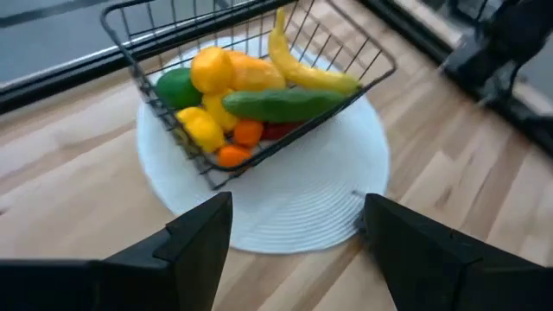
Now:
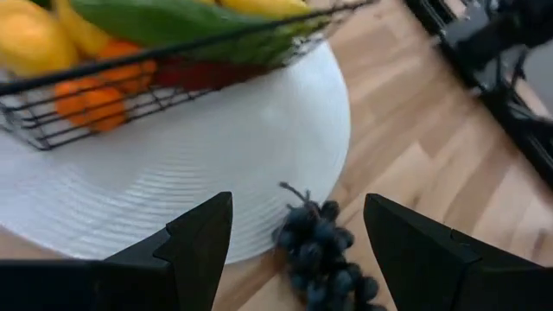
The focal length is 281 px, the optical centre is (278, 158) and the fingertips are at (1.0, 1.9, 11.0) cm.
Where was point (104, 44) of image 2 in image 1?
[236, 123]
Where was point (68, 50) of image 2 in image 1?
[219, 130]
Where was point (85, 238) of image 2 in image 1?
[247, 238]
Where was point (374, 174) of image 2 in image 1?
[411, 178]
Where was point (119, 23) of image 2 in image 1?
[247, 111]
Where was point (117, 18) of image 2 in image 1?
[247, 109]
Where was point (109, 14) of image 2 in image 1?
[242, 107]
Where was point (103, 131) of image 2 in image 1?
[241, 174]
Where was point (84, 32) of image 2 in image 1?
[225, 119]
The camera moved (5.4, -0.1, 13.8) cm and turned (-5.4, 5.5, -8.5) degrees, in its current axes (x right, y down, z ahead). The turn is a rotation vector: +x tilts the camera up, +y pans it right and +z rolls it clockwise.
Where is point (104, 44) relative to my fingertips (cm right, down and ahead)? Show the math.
Same point in image 1: (236, 123)
Lens distortion: small
Without the rotation = (236, 123) rotated by (5.4, -5.5, 8.5) degrees = (215, 87)
Shift in x = 215 - 104 = 111 px
Pixels from centre = 215 - 278 = -63 px
Depth = (focal length * move right - pixels from centre * move ahead) / shift = (281 * 5.4 - (-63) * 13.8) / 111 = (1517.4 - (-869.4)) / 111 = 2386.8 / 111 = 21.5 cm
Right of the camera ~ -13.5 cm
Down from the camera ~ -8.8 cm
Offset = (right, down, depth) - fingertips = (-13.5, -8.8, 21.5) - (1.0, 1.9, 11.0) = (-14.5, -10.7, 10.5) cm
Is that point where the fingertips would close? no
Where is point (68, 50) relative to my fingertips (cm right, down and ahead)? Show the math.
Same point in image 1: (219, 130)
Lens distortion: small
Without the rotation = (219, 130) rotated by (5.4, -5.5, 8.5) degrees = (196, 91)
Shift in x = 196 - 68 = 128 px
Pixels from centre = 196 - 278 = -82 px
Depth = (focal length * move right - pixels from centre * move ahead) / shift = (281 * 5.4 - (-82) * 13.8) / 128 = (1517.4 - (-1131.6)) / 128 = 2649 / 128 = 20.7 cm
Right of the camera ~ -15.7 cm
Down from the camera ~ -8.0 cm
Offset = (right, down, depth) - fingertips = (-15.7, -8.0, 20.7) - (1.0, 1.9, 11.0) = (-16.7, -9.9, 9.7) cm
Is that point where the fingertips would close? no
